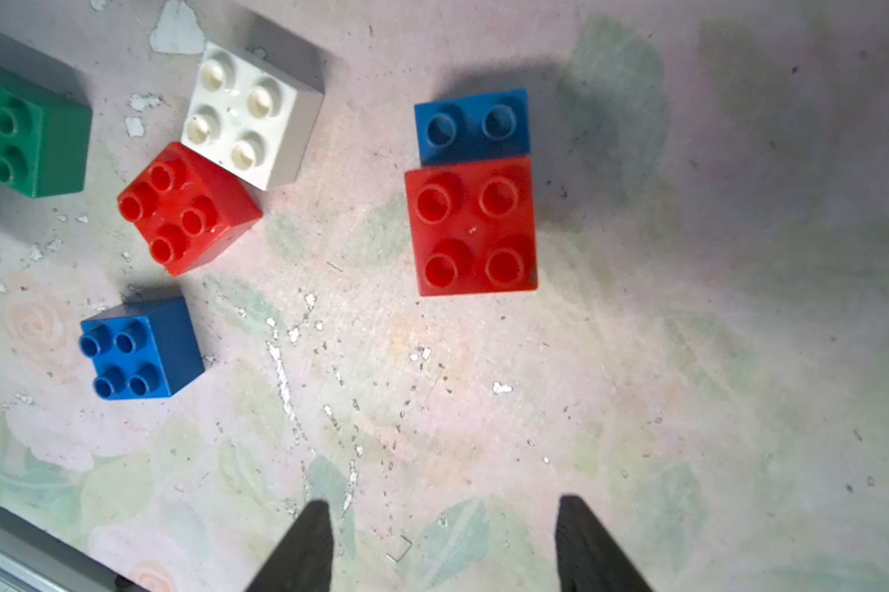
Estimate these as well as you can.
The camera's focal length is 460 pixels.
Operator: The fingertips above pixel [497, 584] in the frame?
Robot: yes
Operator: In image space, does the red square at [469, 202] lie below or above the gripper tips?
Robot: above
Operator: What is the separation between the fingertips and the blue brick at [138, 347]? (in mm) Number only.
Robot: 133
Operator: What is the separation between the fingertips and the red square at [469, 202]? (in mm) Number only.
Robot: 66
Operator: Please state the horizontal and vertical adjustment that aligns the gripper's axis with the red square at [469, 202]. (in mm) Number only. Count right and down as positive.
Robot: 9, -46
